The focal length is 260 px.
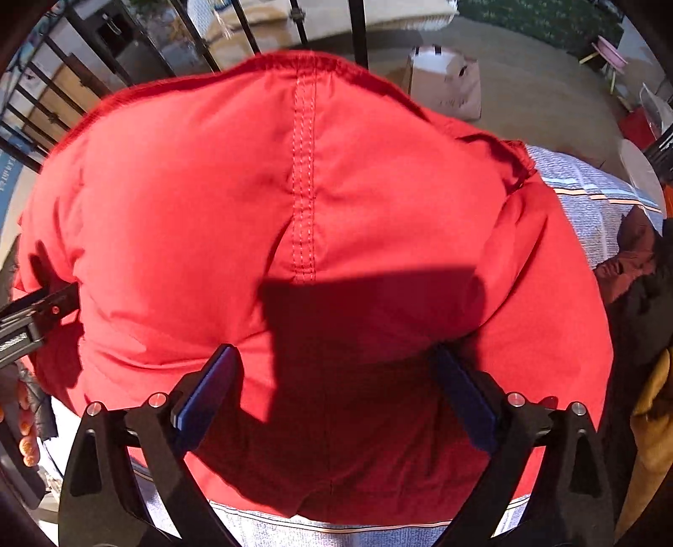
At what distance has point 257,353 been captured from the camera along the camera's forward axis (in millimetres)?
112

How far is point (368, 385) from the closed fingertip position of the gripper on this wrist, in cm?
2.8

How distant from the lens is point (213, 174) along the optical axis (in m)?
0.108

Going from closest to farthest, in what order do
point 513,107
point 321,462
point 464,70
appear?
1. point 321,462
2. point 464,70
3. point 513,107

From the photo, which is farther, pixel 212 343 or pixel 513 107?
pixel 513 107

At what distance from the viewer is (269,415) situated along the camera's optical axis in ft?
0.338

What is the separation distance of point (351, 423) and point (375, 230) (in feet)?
0.284

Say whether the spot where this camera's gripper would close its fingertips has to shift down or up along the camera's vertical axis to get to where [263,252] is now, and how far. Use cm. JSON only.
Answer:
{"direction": "up", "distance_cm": 4.6}

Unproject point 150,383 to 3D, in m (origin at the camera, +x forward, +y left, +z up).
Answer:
(0.106, 0.102, -0.060)

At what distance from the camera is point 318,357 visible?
110 millimetres

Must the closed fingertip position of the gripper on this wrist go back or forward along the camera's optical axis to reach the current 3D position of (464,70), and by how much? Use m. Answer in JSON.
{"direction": "forward", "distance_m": 0.385}

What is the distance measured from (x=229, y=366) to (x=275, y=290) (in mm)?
40

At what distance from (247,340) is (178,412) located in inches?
2.19

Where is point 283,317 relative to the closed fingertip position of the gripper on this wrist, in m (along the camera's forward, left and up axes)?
(-0.016, 0.025, 0.017)

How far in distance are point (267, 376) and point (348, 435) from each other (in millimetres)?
46

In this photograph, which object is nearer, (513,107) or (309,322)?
(309,322)

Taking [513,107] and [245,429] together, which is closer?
[245,429]

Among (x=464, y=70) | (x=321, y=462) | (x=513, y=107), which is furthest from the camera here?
(x=513, y=107)

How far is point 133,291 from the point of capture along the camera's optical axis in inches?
4.03

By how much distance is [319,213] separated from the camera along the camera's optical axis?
11.2cm

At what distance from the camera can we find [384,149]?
0.112m

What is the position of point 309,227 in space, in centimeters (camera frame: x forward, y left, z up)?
(11.2, 1.2, 2.0)

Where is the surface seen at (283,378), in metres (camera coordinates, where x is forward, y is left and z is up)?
(0.108, 0.024, -0.047)

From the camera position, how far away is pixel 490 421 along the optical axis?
6.1cm

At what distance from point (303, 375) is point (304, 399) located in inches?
0.45

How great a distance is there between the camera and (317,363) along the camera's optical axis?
0.359 ft

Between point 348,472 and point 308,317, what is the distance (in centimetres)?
7.6
